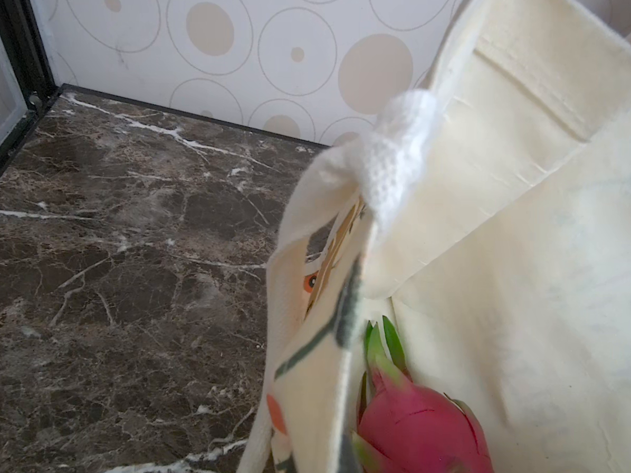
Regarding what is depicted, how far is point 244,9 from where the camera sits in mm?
442

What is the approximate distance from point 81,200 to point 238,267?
0.173 metres

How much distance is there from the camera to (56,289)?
0.310 m

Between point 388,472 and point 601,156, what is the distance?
20.8 centimetres

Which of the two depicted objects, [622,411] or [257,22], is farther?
[257,22]

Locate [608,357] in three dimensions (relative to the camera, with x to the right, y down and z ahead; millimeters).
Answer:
(182, 71, 214)

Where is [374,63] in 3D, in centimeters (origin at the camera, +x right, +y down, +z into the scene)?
(8.1, -22.0, 49.4)

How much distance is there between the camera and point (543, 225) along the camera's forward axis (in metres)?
0.218

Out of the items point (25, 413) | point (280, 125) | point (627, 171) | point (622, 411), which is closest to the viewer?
point (627, 171)

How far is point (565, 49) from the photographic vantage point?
0.416ft

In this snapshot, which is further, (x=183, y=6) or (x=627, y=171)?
(x=183, y=6)

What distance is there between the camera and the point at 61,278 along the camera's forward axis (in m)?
0.317

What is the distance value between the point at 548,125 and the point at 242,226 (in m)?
0.317

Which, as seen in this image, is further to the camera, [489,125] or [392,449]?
[392,449]

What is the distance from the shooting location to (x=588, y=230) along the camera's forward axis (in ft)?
0.667

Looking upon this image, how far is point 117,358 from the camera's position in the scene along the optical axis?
289 millimetres

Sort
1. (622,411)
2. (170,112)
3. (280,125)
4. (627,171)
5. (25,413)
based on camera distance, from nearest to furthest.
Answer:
(627,171) → (622,411) → (25,413) → (170,112) → (280,125)

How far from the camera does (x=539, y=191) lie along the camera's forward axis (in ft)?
0.691

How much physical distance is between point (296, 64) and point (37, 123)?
12.59 inches

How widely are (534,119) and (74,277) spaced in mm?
362

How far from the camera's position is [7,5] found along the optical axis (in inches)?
15.80

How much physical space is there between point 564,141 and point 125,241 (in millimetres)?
362

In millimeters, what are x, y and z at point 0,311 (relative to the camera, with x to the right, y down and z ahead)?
(-255, 58, 288)
